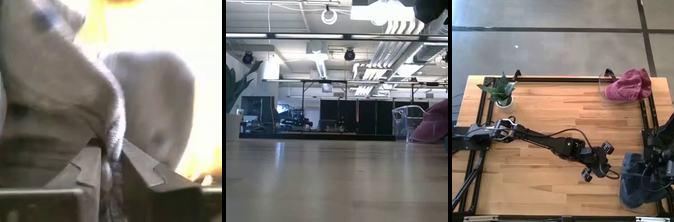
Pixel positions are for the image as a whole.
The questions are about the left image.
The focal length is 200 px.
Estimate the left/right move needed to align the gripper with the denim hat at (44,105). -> left: 39 millimetres
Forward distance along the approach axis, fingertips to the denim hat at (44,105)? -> 19 millimetres
